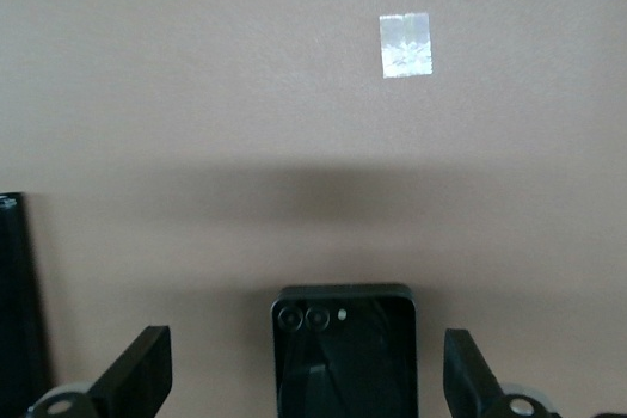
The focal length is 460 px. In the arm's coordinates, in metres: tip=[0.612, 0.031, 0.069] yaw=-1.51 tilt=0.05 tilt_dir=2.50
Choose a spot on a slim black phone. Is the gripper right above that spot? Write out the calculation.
Slim black phone: at (343, 338)
Where the gripper would land: (323, 267)
Gap right in the picture ≈ 0.010 m
Gap up in the picture ≈ -0.028 m
Picture right, in the arm's axes = (cos(yaw), sin(yaw)) = (cos(-1.51), sin(-1.51)) = (0.061, -0.998)
Picture up, in the arm's axes = (-sin(yaw), cos(yaw)) = (0.998, 0.061)
Move = gap right * picture right + gap up * picture up = 0.010 * (0.061, -0.998) + (-0.028) * (0.998, 0.061) = (-0.027, -0.012) m
Goal = tip + move = (0.612, 0.031) + (-0.027, -0.012) = (0.585, 0.019) m
Distance to move = sqrt((-0.027)^2 + (-0.012)^2) = 0.030 m
Lined up (within 0.02 m)? 0.030 >= 0.02, so no
